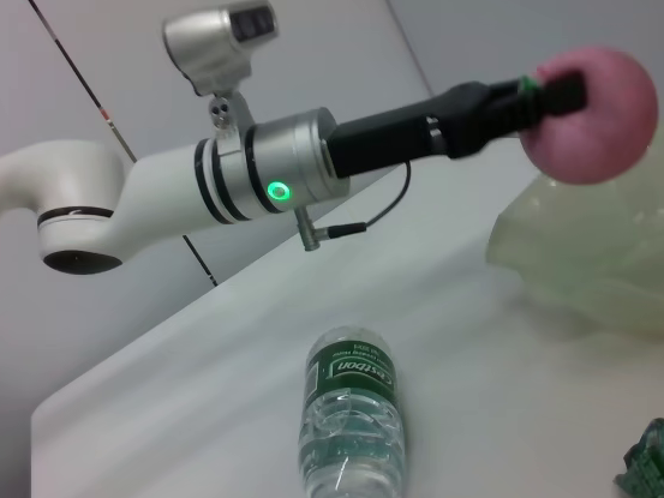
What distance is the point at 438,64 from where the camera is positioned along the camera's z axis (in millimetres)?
863

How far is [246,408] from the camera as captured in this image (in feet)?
1.880

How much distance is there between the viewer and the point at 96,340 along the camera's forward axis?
85.4 cm

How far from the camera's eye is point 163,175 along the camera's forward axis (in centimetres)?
45.8

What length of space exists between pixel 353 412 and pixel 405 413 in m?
0.082

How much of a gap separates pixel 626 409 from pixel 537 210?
181 millimetres

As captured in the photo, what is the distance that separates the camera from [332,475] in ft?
1.202

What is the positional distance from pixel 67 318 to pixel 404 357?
1.549 ft

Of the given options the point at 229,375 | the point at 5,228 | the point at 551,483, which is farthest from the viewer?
the point at 5,228

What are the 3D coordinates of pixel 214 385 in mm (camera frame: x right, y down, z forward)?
(-103, 120, 635)

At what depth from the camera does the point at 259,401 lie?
1.877 ft

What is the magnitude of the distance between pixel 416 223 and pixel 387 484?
15.49 inches

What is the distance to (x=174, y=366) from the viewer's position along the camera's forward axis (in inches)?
28.07

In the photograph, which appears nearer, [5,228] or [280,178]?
[280,178]

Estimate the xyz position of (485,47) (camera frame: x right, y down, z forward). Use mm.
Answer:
(160, -210, 765)

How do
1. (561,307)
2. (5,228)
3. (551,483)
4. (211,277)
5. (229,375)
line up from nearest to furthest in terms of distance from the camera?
1. (551,483)
2. (561,307)
3. (229,375)
4. (5,228)
5. (211,277)

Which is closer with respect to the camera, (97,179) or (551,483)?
(551,483)

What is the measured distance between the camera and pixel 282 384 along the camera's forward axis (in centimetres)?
57.8

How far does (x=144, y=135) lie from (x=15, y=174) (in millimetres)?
351

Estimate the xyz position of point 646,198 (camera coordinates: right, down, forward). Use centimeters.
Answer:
(22.3, -3.6, 52.0)

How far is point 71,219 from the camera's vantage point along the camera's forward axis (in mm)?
483

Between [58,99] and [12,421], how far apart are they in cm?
36.4
